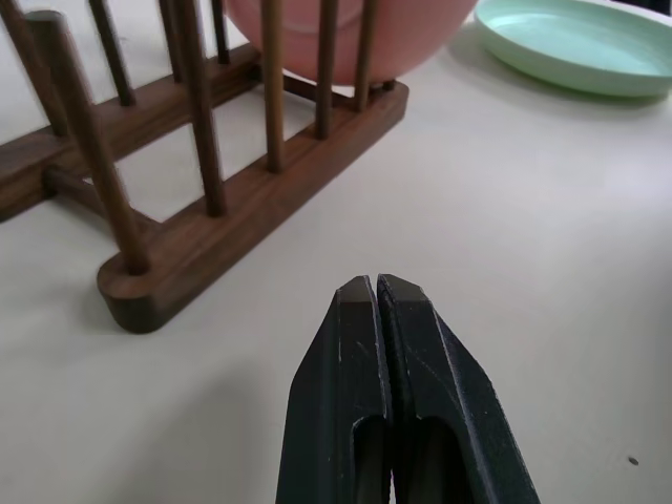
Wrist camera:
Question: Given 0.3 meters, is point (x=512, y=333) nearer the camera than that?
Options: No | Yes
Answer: Yes

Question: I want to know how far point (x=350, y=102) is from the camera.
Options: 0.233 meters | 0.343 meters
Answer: 0.233 meters

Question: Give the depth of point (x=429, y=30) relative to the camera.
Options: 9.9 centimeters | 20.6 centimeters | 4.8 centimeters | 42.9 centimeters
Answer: 20.6 centimeters

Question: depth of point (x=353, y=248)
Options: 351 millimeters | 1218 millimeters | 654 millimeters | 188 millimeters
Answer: 188 millimeters

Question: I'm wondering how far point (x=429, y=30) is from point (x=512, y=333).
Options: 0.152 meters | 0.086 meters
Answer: 0.152 meters

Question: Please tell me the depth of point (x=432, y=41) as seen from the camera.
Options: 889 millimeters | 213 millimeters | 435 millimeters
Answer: 213 millimeters

